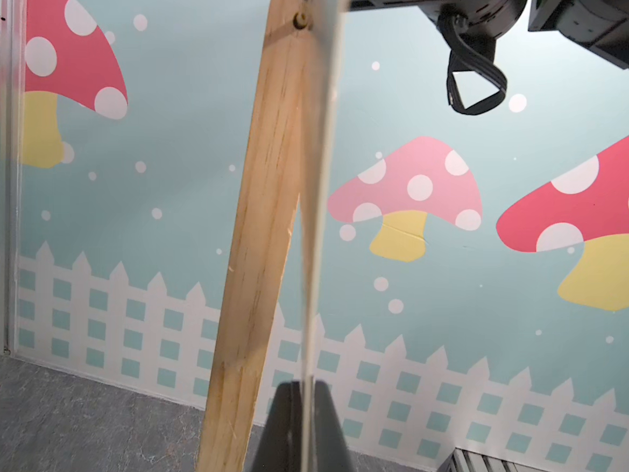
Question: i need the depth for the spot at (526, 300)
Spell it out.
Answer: Fifty-one centimetres

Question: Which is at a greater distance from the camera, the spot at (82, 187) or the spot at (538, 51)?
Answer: The spot at (82, 187)

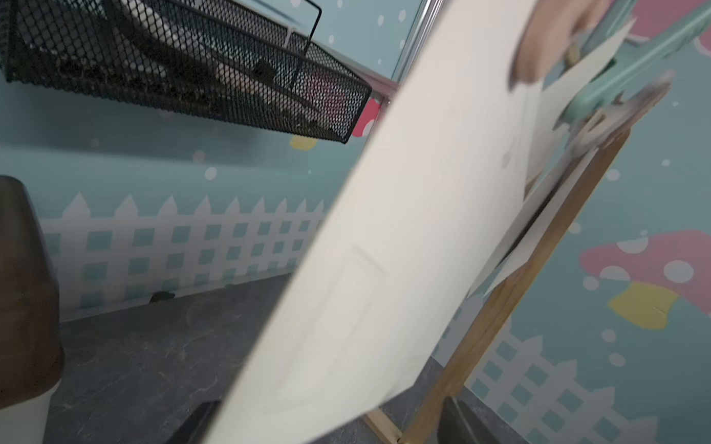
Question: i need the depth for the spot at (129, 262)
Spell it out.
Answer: Fifty centimetres

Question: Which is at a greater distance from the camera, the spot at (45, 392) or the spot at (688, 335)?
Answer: The spot at (688, 335)

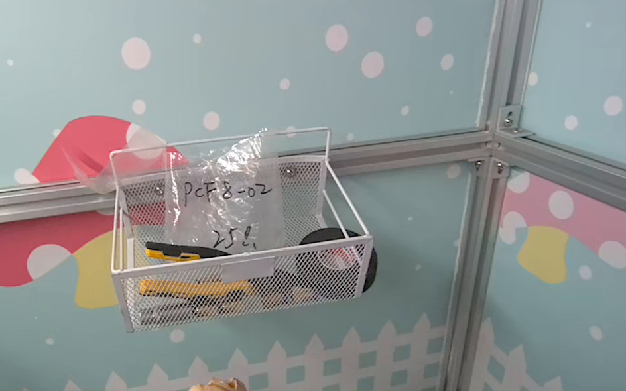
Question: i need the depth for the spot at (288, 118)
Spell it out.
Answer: Fifty-five centimetres

